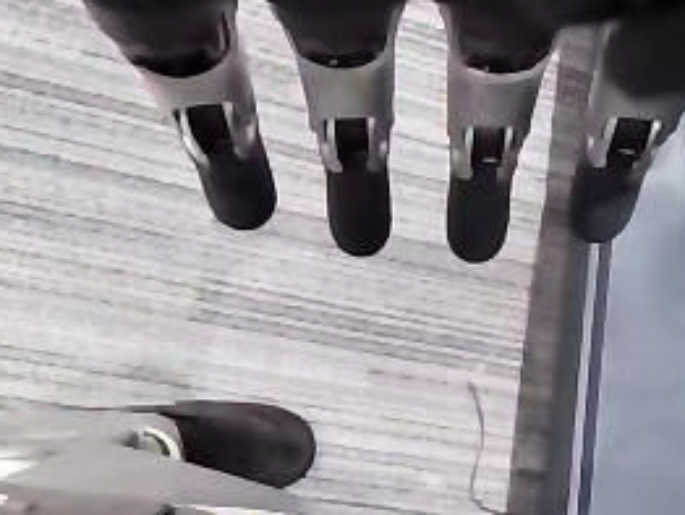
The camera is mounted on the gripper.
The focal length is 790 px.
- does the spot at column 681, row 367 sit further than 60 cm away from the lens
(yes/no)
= no
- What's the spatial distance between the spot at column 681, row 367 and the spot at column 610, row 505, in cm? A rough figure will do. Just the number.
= 10
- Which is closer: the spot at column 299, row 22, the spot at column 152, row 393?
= spot at column 299, row 22
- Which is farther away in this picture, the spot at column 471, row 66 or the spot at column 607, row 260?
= spot at column 607, row 260
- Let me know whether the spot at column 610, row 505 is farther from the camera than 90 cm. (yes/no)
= no
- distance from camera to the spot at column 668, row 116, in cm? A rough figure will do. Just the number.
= 12
